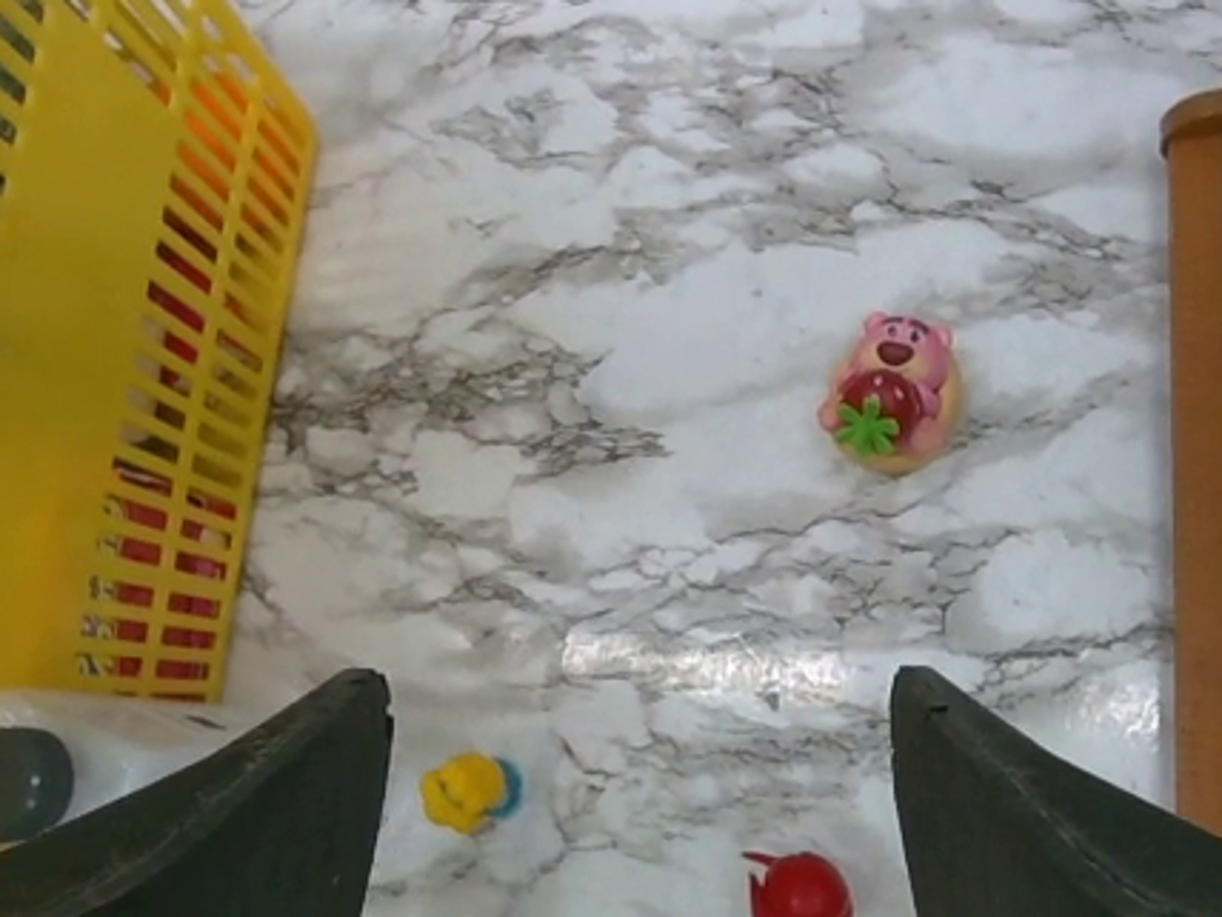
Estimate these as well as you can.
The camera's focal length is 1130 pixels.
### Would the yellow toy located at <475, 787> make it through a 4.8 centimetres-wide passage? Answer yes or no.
yes

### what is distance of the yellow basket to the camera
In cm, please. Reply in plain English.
Measured from the camera, the yellow basket is 38.8 centimetres away.

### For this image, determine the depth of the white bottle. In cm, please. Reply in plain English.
From the lens, the white bottle is about 34.4 centimetres away.

